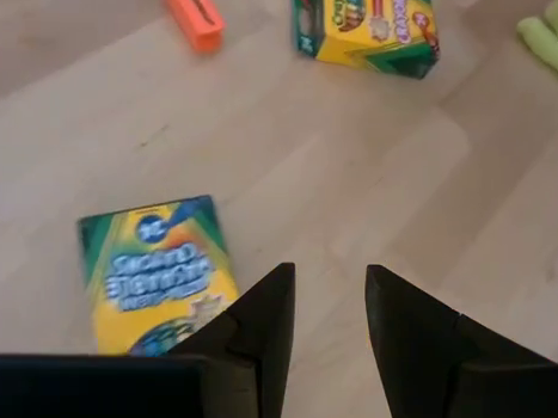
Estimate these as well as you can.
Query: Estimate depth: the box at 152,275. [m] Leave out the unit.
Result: 0.203
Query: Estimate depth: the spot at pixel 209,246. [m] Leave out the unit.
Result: 0.216
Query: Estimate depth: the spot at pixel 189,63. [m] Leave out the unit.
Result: 0.281
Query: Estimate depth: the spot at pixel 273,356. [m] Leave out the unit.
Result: 0.067
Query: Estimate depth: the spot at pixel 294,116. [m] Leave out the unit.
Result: 0.287
